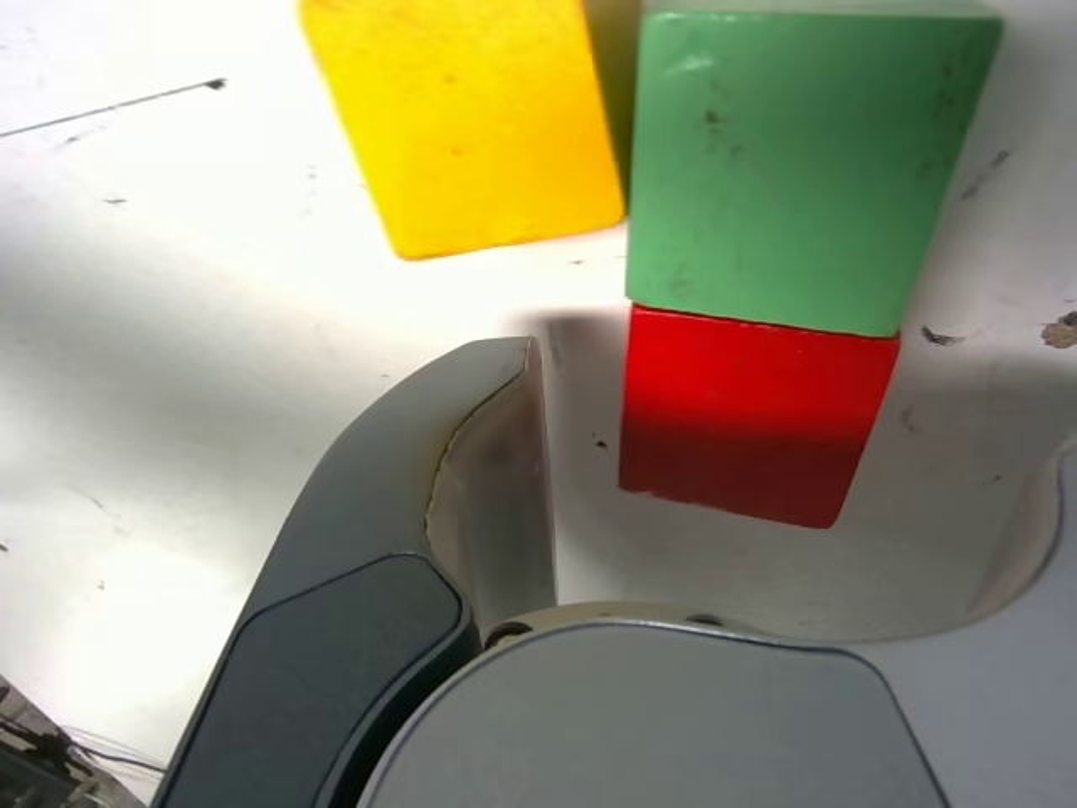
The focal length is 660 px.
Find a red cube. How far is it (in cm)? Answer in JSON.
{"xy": [749, 416], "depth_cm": 10.8}
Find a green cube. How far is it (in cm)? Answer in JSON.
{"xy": [801, 127], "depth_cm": 8.1}
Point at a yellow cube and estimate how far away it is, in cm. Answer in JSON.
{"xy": [468, 100], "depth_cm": 9.1}
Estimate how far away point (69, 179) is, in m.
0.174
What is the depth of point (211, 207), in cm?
16.6
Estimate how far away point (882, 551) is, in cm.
16.7
